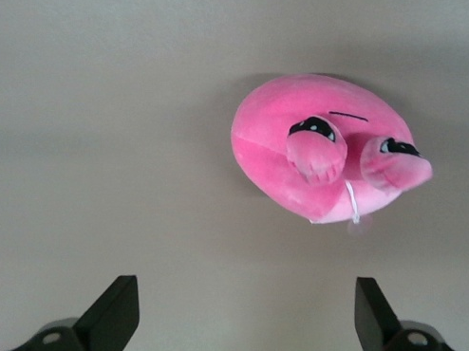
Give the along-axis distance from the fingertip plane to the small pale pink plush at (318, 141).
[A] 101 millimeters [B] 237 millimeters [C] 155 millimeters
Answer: A
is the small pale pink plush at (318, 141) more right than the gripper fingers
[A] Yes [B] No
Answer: A
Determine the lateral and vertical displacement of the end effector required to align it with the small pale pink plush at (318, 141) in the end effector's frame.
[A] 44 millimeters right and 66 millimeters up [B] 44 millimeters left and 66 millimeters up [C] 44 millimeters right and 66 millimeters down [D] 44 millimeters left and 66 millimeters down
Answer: A
